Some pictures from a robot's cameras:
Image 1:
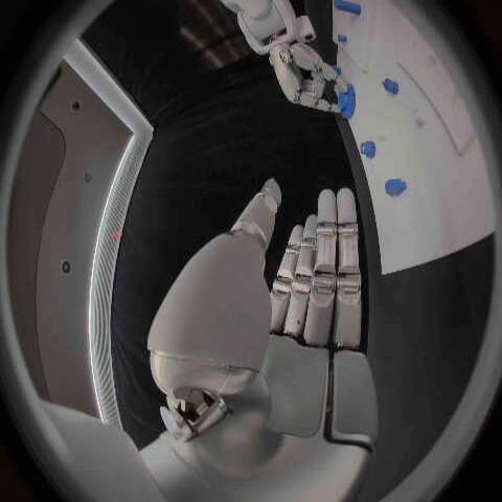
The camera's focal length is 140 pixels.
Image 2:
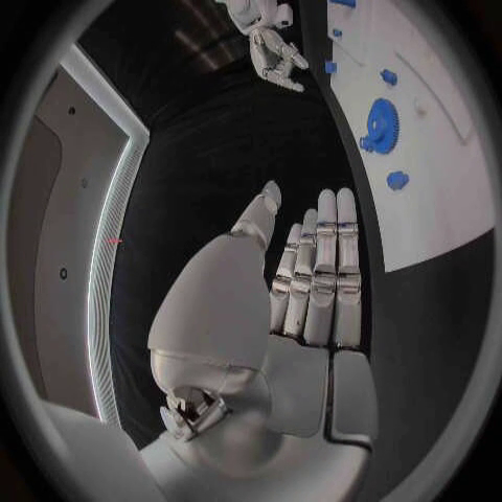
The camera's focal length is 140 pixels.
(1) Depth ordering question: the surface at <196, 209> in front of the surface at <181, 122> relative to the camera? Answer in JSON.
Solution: {"result": true}
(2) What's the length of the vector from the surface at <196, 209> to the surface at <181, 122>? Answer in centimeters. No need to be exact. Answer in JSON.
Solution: {"result_cm": 105}
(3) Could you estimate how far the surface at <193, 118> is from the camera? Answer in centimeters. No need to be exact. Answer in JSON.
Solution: {"result_cm": 111}
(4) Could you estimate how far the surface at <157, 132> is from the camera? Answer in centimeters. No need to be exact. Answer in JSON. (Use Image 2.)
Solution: {"result_cm": 129}
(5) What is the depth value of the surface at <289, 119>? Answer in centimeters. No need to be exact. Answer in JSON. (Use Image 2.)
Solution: {"result_cm": 82}
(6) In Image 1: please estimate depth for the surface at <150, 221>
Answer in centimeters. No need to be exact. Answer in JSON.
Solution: {"result_cm": 92}
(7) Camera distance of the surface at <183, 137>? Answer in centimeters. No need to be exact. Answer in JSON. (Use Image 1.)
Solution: {"result_cm": 108}
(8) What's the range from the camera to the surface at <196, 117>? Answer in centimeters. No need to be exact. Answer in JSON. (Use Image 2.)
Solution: {"result_cm": 110}
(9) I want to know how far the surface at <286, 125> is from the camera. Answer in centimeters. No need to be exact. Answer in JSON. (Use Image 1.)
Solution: {"result_cm": 82}
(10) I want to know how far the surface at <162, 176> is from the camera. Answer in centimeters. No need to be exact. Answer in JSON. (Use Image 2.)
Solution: {"result_cm": 101}
